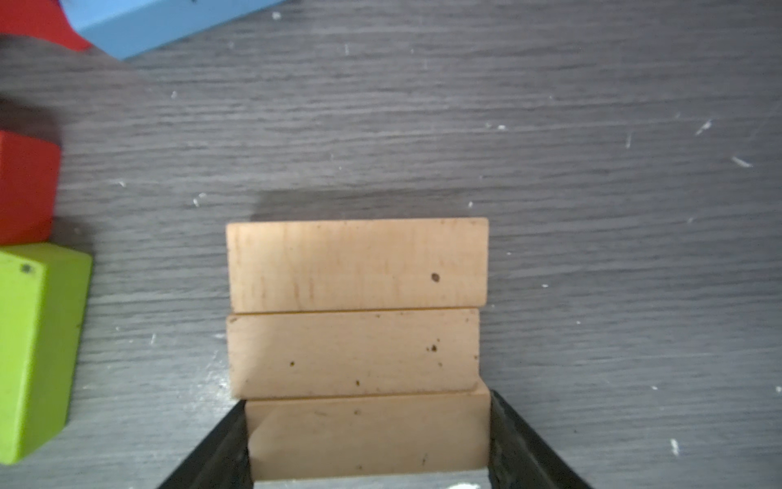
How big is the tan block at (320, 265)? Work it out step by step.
True size ~ 7.0 cm
Endpoints: (229, 268), (487, 262)
Size in the image = sqrt((487 - 229)**2 + (268 - 262)**2) = 258 px
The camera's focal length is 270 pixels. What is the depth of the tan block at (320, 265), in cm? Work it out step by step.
Depth = focal length * true size / size in the image = 270 * 7.0 / 258 = 7.3 cm
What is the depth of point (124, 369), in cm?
9.6
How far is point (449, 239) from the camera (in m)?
0.07
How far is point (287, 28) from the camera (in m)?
0.08
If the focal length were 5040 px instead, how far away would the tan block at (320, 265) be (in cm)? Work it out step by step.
Depth = focal length * true size / size in the image = 5040 * 7.0 / 258 = 136.7 cm
